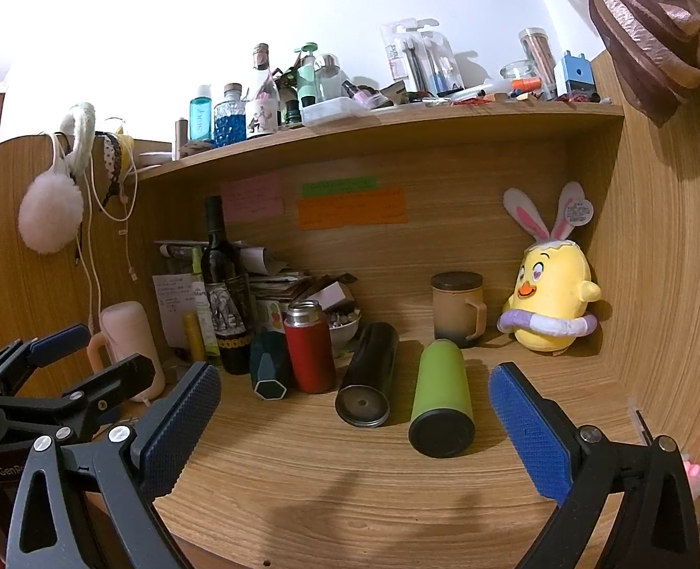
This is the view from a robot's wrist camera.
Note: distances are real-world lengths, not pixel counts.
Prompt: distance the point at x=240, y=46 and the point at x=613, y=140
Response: about 75 centimeters

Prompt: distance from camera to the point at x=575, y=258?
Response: about 39 centimeters

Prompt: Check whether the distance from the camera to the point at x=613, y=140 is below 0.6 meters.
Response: yes

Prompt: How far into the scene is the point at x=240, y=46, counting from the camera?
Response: about 55 centimeters

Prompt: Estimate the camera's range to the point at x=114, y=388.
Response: about 11 centimeters

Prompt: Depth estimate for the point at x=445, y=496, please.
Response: about 23 centimeters

